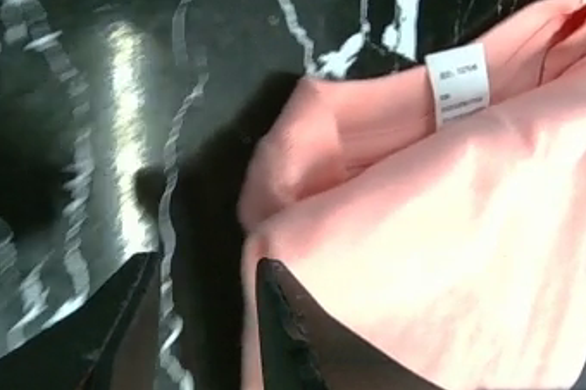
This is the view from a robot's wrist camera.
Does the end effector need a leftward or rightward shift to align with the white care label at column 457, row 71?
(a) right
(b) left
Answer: a
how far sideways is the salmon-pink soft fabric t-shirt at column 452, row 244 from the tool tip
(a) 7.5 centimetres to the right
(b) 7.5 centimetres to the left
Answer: a
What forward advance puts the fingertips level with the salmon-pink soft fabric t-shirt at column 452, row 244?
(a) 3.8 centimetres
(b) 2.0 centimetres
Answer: a
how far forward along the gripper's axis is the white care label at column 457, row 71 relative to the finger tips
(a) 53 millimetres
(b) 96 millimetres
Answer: b
